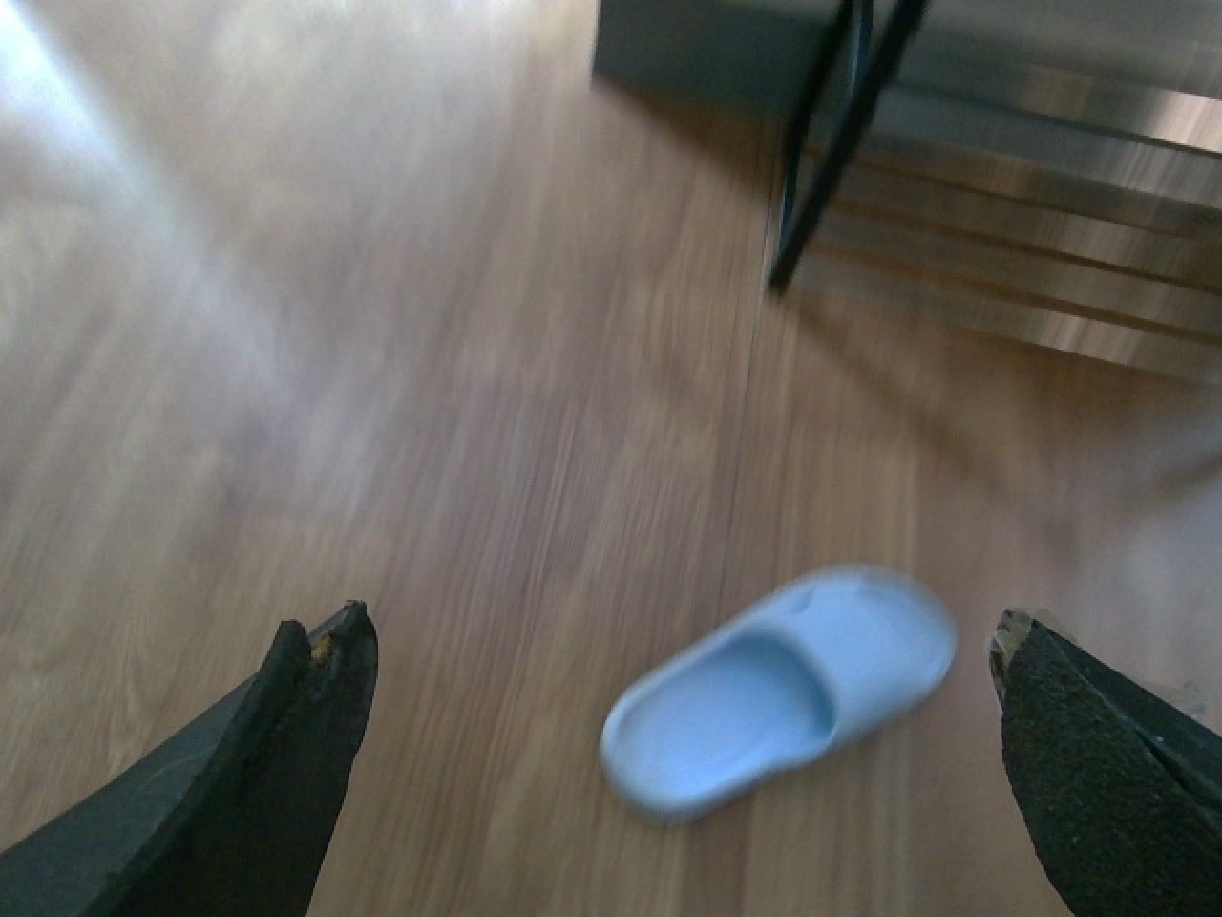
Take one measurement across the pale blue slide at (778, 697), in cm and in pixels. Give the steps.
True span ≈ 10.5 cm
Edge pixels: (736, 617), (812, 761)
Span in the image = √((812 − 736)² + (761 − 617)²) = 163 px
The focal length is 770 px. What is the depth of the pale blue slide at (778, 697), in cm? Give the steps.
Distance = focal length × true span / span in the image = 770 × 10.5 / 163 = 49.6 cm
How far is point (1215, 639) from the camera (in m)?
0.579
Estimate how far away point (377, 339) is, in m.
0.633
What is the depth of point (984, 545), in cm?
59.4
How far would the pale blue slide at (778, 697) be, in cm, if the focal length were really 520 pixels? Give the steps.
Distance = focal length × true span / span in the image = 520 × 10.5 / 163 = 33.5 cm
